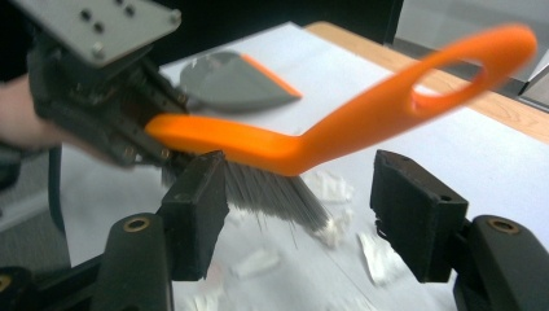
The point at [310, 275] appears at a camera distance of 24.3 cm.
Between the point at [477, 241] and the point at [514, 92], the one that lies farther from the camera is the point at [514, 92].
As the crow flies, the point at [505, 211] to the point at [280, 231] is 22.2 cm.
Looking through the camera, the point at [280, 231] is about 27.4 cm away.
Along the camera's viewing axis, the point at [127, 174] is 33.7 cm out.
